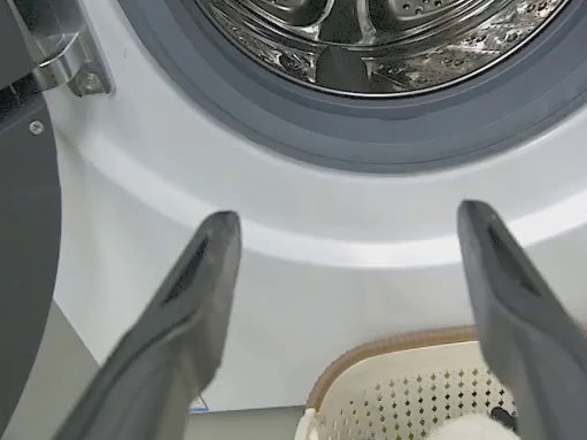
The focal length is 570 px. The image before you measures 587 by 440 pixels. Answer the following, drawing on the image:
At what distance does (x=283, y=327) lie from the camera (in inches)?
19.64

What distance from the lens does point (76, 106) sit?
1.219ft

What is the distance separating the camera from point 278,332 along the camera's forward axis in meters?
0.504

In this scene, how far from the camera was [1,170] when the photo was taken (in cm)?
30.8

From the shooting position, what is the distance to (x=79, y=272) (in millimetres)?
462

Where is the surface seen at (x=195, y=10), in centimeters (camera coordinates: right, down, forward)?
(-6.5, -13.7, 36.5)

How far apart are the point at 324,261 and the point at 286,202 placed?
0.056 m

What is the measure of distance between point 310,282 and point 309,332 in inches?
2.63

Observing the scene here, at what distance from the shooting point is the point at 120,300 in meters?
0.484

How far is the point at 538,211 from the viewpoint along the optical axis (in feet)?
1.353

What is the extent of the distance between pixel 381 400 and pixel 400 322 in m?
0.084

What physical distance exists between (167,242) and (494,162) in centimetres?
24.9

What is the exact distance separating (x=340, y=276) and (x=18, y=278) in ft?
0.736

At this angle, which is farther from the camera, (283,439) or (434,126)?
(283,439)

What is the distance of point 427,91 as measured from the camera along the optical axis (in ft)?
1.468

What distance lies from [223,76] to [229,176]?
0.259ft

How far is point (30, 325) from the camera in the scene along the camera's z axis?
35.3 centimetres

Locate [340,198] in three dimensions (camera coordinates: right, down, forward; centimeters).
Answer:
(3.3, -1.7, 42.0)

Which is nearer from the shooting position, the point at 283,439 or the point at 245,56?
the point at 245,56

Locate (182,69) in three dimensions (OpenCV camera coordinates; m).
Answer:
(-0.071, -0.095, 0.354)
